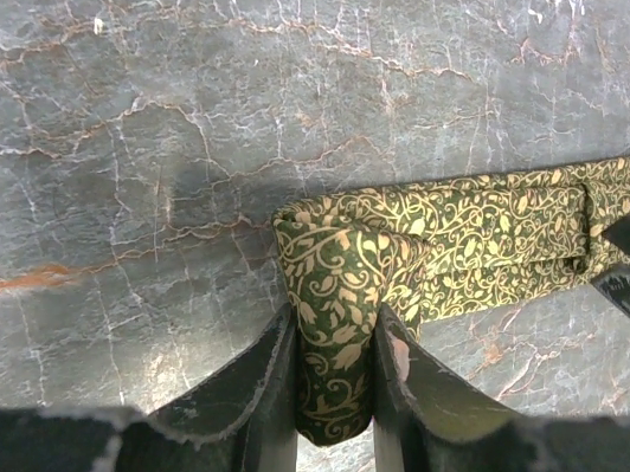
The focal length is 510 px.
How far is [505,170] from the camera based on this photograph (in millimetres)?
220

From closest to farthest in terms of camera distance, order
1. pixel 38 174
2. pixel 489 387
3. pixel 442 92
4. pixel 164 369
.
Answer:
pixel 38 174 → pixel 164 369 → pixel 442 92 → pixel 489 387

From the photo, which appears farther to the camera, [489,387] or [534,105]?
[489,387]

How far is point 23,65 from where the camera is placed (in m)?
0.125

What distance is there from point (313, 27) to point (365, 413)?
0.115 meters

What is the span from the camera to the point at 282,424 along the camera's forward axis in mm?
99

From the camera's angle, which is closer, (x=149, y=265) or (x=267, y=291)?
(x=149, y=265)

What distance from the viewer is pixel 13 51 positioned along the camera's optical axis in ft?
0.404

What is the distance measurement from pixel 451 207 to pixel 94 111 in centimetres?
12.3

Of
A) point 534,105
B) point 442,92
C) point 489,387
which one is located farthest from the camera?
point 489,387

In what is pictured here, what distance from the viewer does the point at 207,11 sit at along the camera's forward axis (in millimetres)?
144

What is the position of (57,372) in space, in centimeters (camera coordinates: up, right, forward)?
(-3.7, -6.9, 14.1)

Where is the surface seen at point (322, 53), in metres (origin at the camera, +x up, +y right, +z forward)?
(0.058, 0.003, 0.164)

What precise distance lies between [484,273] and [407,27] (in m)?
0.102

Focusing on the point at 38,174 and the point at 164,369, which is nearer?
the point at 38,174

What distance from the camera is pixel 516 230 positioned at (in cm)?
21.2

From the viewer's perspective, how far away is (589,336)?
0.285m

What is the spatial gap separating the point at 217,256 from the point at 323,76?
0.067m

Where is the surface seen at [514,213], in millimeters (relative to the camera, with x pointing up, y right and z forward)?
(9, 84, 210)

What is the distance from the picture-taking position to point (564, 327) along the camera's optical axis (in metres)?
0.269

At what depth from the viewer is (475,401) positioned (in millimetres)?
78

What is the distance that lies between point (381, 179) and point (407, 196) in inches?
0.52

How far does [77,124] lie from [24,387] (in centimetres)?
7.0
